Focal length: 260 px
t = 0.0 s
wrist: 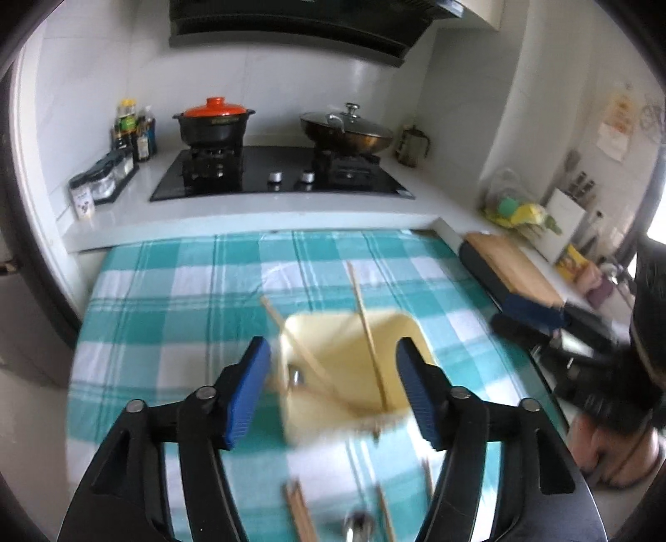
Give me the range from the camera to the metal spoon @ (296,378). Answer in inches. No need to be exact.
approximately 13 inches
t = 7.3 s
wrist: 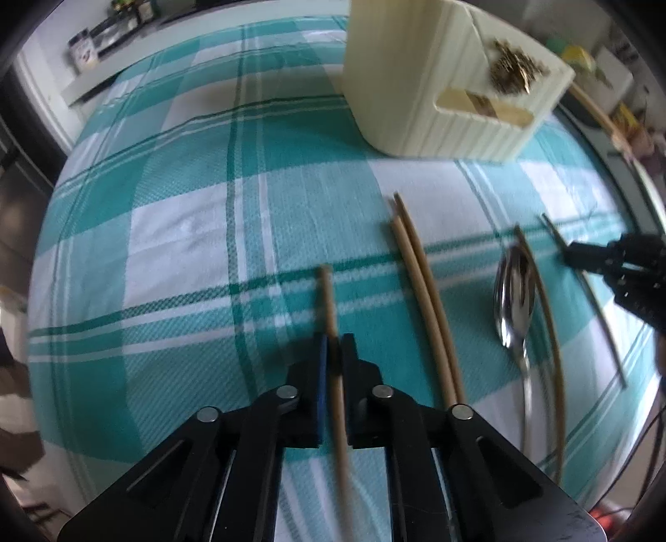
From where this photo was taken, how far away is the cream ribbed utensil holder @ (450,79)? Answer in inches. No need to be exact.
approximately 4 inches
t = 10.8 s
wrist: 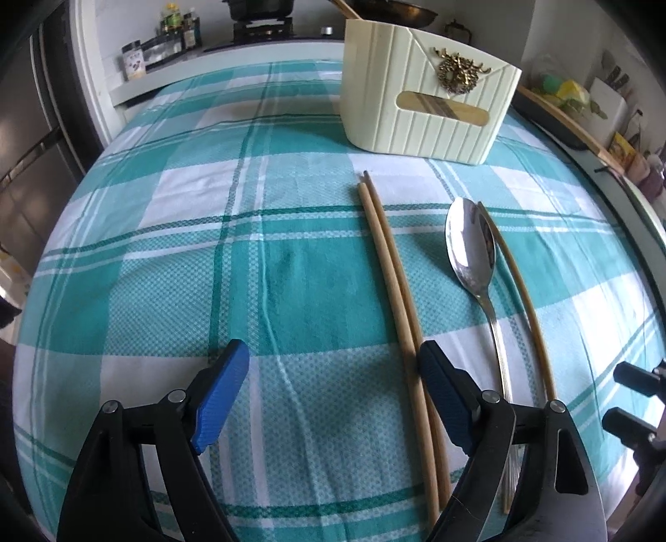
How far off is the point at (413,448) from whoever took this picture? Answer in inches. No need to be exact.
approximately 4 inches
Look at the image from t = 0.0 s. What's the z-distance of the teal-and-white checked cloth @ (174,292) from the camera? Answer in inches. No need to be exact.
approximately 16 inches
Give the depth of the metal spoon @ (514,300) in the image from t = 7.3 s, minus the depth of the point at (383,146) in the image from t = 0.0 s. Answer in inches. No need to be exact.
-24 inches
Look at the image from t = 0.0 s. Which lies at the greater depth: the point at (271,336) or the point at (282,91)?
the point at (282,91)
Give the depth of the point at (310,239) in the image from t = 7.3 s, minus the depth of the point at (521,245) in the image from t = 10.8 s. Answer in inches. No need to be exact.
-1 inch
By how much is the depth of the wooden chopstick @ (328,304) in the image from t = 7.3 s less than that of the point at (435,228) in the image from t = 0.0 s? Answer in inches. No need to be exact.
23 inches
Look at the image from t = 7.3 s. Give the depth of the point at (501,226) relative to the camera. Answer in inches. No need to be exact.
approximately 6 inches
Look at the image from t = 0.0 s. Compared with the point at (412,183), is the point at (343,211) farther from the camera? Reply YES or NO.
NO
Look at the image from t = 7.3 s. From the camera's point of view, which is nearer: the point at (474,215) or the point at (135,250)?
the point at (135,250)
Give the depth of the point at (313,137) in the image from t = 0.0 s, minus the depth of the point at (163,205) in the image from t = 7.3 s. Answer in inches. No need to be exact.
22 inches
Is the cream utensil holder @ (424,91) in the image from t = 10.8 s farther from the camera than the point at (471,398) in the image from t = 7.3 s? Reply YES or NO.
YES
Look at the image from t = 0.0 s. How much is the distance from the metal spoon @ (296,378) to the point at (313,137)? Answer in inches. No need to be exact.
approximately 27 inches
